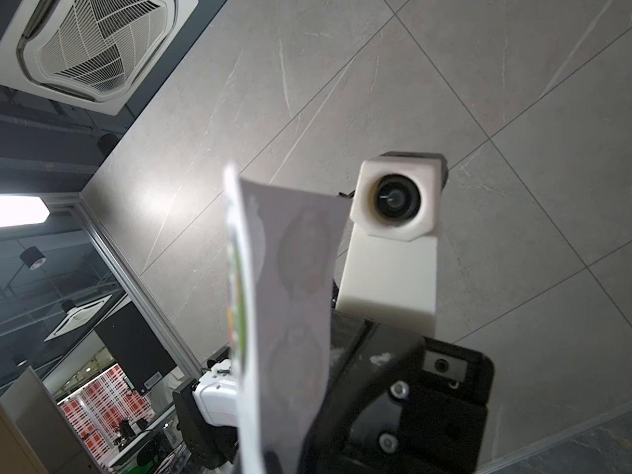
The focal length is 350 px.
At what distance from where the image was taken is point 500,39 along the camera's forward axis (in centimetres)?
62.4

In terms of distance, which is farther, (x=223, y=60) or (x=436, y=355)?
(x=223, y=60)

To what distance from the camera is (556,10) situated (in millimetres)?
611

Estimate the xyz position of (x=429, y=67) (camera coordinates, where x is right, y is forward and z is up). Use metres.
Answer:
(0.181, 0.643, 0.260)

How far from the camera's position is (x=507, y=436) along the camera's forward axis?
0.683 m

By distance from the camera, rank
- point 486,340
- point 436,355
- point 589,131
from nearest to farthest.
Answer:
point 436,355 → point 589,131 → point 486,340

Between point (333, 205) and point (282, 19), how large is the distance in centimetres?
69.5

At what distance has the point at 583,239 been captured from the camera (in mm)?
637

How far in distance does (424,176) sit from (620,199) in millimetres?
633

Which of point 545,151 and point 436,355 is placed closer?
point 436,355

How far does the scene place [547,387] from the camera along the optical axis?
0.666 meters

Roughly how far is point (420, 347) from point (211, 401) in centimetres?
30.8

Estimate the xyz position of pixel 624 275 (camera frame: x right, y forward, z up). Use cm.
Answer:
(48.0, 63.4, -6.2)

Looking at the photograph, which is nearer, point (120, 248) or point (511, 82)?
point (511, 82)

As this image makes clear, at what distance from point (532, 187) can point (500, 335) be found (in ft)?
0.793

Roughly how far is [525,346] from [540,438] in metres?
0.166

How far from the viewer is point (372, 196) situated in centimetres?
16.0

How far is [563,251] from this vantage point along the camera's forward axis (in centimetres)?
64.3

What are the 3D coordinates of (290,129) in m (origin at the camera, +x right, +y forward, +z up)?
(-0.056, 0.685, 0.190)

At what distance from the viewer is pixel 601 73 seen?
0.611m

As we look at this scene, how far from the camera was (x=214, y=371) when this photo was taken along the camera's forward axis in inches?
15.25

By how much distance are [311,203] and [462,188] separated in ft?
2.069

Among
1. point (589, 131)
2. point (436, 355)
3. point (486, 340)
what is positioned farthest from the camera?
point (486, 340)
